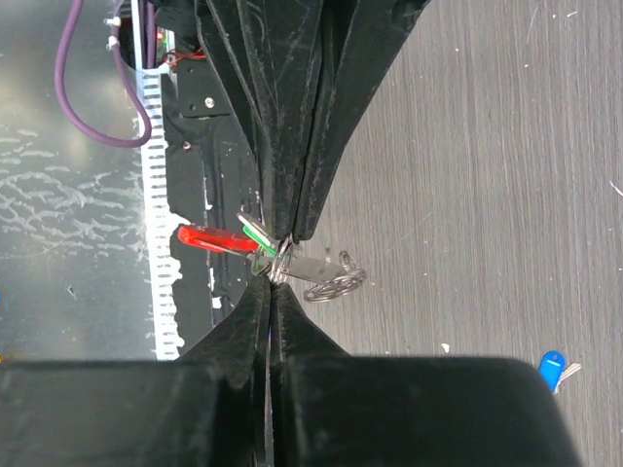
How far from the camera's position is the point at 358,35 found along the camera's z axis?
0.318 feet

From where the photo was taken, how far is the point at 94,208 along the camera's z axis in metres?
0.452

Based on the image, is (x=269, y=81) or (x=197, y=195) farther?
(x=197, y=195)

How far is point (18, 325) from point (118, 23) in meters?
0.359

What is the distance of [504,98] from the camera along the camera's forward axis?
0.455m

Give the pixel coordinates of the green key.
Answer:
(260, 239)

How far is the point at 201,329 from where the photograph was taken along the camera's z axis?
0.458 meters

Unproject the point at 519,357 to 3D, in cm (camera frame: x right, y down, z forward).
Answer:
(22.2, 13.4, 46.6)

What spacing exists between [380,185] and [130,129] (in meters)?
0.279

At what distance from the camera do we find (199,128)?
450mm

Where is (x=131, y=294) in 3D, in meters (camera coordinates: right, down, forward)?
(-0.202, 0.068, 0.457)

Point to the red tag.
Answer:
(214, 238)

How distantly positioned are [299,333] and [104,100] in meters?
0.453

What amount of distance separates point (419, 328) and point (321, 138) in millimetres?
389

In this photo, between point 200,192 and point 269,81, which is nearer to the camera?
point 269,81

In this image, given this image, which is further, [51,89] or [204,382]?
[51,89]

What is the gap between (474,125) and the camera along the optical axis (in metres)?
0.456

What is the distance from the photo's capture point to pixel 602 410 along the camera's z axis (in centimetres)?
46.9

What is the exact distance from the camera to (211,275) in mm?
457
